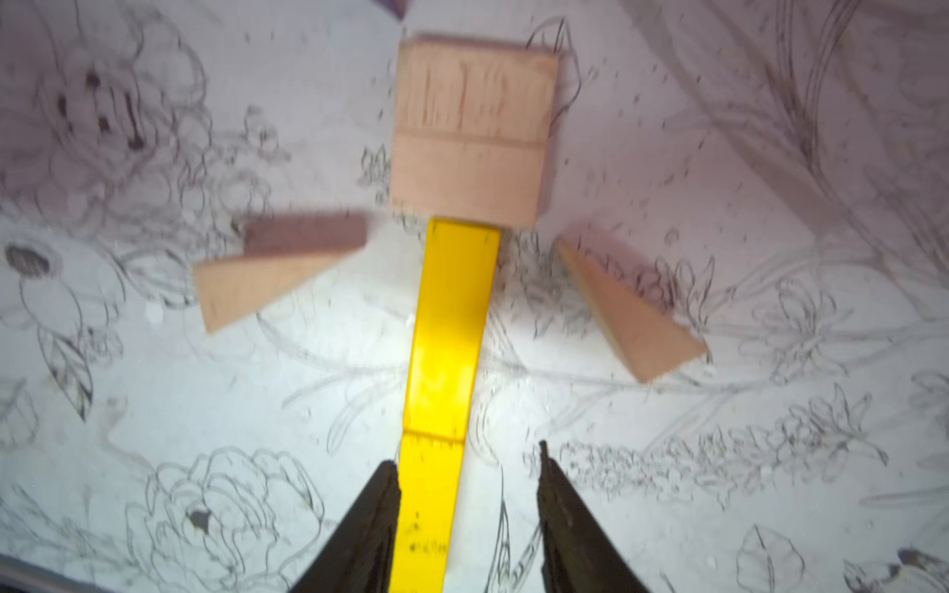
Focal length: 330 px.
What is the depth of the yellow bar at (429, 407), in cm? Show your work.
Real span ≈ 2.9 cm
Opposite edges: (405, 404), (469, 413)
Span in the image = √((469 - 405)² + (413 - 404)²) = 65 px
Depth = focal length · real span / span in the image = 330 · 2.9 / 65 = 14.7 cm
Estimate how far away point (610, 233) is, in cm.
14.6
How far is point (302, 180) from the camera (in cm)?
15.0
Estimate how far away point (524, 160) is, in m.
0.129
